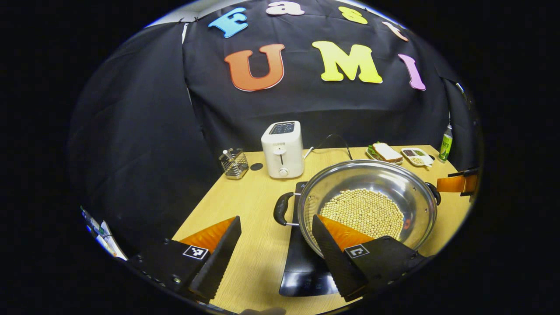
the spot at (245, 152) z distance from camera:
75.2 cm
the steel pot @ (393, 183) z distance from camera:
26.4 cm
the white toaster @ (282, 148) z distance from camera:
40.3 cm
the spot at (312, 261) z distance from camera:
17.1 cm
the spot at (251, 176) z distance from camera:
49.4 cm
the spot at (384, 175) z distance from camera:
28.8 cm
